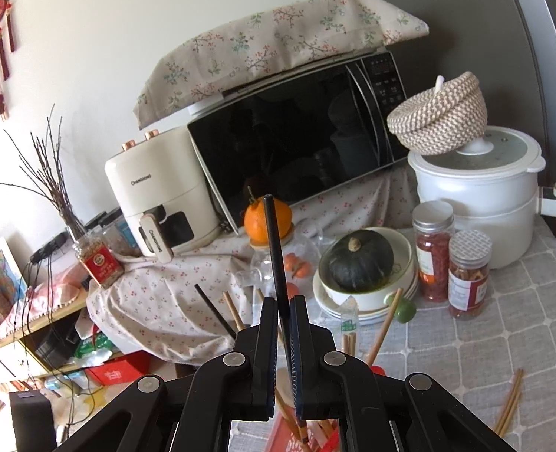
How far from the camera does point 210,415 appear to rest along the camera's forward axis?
5.4cm

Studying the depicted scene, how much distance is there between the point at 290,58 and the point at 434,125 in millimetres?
284

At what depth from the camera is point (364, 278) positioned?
0.36 meters

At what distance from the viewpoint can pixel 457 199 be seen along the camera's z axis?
1.027 ft

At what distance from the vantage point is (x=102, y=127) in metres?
0.71

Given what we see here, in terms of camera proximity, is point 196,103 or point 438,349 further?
point 196,103

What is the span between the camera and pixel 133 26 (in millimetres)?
594

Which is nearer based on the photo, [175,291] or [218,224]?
[175,291]

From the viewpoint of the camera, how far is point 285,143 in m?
0.52

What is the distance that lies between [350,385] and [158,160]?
0.59 metres

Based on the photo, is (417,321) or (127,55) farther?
(127,55)

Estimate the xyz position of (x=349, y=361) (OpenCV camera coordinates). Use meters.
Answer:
(0.022, 0.042, 0.076)

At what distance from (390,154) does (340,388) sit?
0.57m

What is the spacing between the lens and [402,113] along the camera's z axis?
369 millimetres

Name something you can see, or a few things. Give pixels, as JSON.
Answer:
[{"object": "black chopstick", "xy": [276, 262]}]

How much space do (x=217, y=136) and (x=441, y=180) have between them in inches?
15.50

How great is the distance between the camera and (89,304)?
603 mm

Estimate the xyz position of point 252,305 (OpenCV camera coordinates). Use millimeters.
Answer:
(-61, 185, 614)
